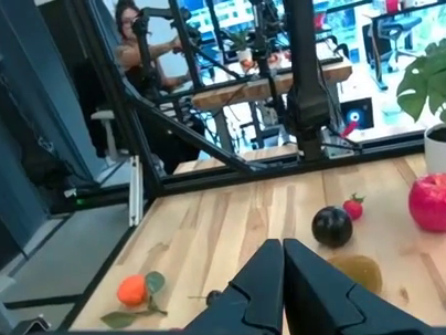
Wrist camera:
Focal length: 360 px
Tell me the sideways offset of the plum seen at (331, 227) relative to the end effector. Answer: Right 9.7 cm.
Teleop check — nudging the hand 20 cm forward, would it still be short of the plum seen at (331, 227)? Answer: Yes.
